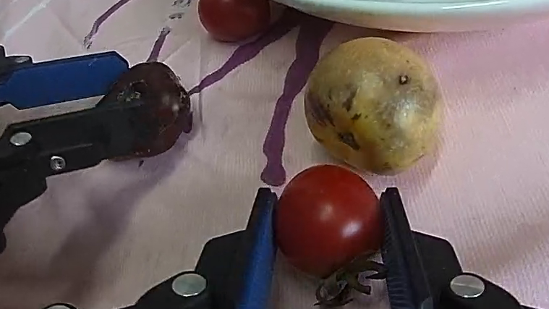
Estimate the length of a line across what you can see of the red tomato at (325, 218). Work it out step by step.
True size ≈ 2.7 cm
Edges: (301, 171), (347, 262)
Size in the image = √((347 − 301)² + (262 − 171)²) = 102 px
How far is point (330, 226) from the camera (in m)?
0.105
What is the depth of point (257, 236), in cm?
9.8
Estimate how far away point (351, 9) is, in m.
0.136
